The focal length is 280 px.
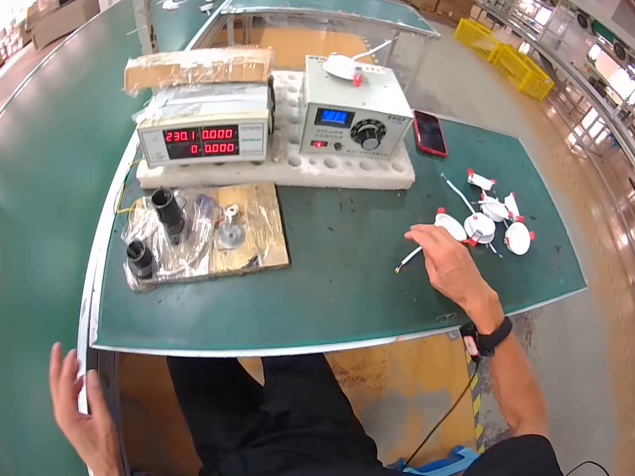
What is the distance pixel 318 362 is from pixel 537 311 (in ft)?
5.42

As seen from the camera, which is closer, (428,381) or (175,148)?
(175,148)

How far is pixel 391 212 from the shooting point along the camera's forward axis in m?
0.54

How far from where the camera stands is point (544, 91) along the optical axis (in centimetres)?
281.3

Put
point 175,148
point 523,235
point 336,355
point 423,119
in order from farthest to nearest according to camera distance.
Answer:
1. point 336,355
2. point 423,119
3. point 523,235
4. point 175,148

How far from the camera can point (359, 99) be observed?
438mm

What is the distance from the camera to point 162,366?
1.623 feet

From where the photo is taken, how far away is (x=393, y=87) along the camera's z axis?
1.550 feet

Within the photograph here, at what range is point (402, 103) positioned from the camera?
0.46m

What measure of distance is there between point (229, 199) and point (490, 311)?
0.47 meters

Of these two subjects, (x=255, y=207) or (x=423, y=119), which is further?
(x=423, y=119)

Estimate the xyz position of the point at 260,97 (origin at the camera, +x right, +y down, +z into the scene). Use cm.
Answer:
(-9.5, -22.9, 41.5)

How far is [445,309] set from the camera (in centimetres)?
45.8

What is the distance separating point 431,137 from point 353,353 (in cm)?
89.7

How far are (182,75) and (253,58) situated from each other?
135mm

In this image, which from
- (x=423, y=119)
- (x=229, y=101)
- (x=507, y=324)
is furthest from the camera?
(x=423, y=119)

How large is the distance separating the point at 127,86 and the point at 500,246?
85.7 cm

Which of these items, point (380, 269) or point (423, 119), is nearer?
point (380, 269)

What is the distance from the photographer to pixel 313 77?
1.475 feet

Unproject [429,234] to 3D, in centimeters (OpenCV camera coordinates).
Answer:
(17.3, -0.5, 41.4)

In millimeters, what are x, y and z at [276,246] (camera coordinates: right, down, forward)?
(-66, 13, 453)

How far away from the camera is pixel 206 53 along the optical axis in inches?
16.42

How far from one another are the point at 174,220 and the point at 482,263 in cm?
56.8
